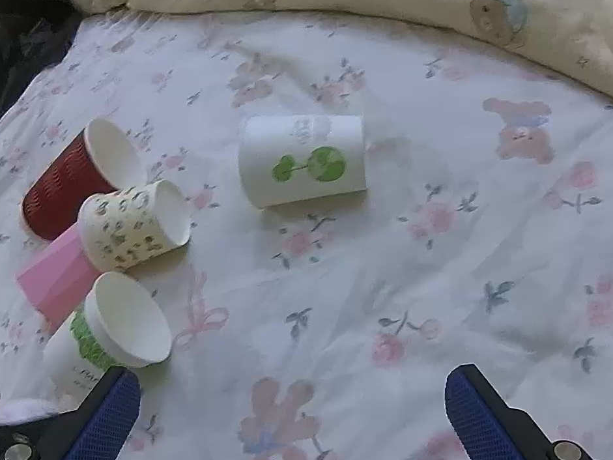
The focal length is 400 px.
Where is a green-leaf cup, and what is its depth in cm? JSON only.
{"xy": [305, 161], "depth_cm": 25.3}
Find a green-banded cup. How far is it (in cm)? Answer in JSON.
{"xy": [113, 328], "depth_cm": 23.2}
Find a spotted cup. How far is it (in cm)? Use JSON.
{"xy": [136, 223], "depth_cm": 27.6}
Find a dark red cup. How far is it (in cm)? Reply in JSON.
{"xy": [74, 178], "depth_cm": 31.3}
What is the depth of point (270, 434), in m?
0.224
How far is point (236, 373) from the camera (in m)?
0.251
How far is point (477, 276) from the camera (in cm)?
22.0
